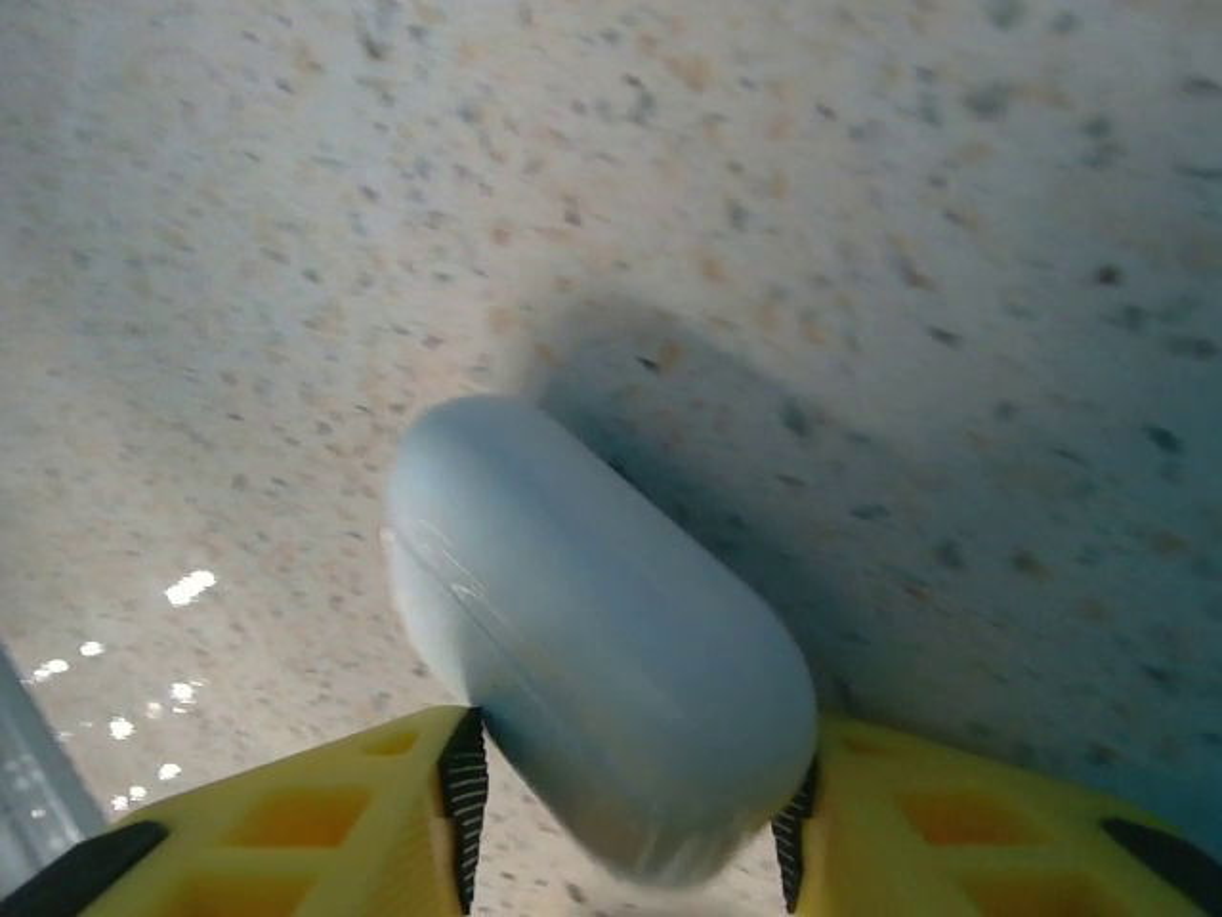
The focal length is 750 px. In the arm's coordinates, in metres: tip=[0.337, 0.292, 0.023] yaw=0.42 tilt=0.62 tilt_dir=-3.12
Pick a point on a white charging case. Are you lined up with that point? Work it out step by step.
White charging case: at (590, 650)
Where the gripper would land if lowered vertically: (624, 743)
Gap right in the image ≈ 0.005 m (as if seen from straight overhead; perspective puts the point's pixel left of the landing spot)
Gap up in the image ≈ 0.019 m
Image right, in the arm's axes = (cos(yaw), sin(yaw)) = (cos(0.42), sin(0.42)) = (0.913, 0.408)
Image up, in the arm's axes = (-sin(yaw), cos(yaw)) = (-0.408, 0.913)
Move = gap right * image right + gap up * image up = 0.005 * (0.913, 0.408) + 0.019 * (-0.408, 0.913) = (-0.003, 0.019) m
New position = tip + move = (0.337, 0.292) + (-0.003, 0.019) = (0.334, 0.311) m
Distance to move = sqrt((-0.003)^2 + 0.019^2) = 0.019 m
Lined up (within 0.02 m)? 0.019 < 0.02, so yes
